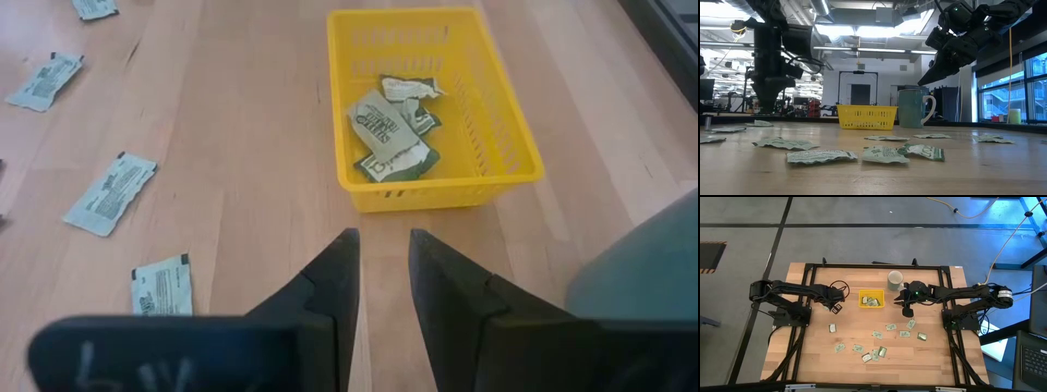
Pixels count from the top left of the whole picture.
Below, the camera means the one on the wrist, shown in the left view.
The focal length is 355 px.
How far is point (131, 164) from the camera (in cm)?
25.2
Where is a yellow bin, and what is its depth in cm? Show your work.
Pixel: (512, 129)
Opposite edges: (333, 113), (517, 102)
Apparent size = √((517 - 333)² + (113 - 102)²) = 184 px
Real size ≈ 11.3 cm
Distance = focal length × real size / apparent size = 355 × 11.3 / 184 = 21.8 cm
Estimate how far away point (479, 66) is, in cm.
25.2
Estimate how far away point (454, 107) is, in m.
0.281
